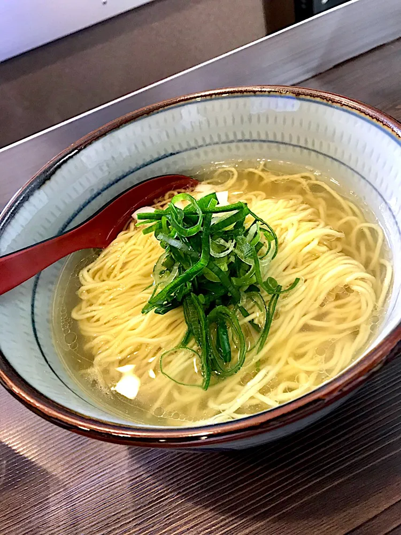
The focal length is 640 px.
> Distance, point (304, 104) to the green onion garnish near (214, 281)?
8.9 cm
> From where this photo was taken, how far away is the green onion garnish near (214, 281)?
26.1 cm
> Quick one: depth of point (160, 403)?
26.2 cm
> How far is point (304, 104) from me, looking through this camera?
28.0 cm
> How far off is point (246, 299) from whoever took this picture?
27.0 cm
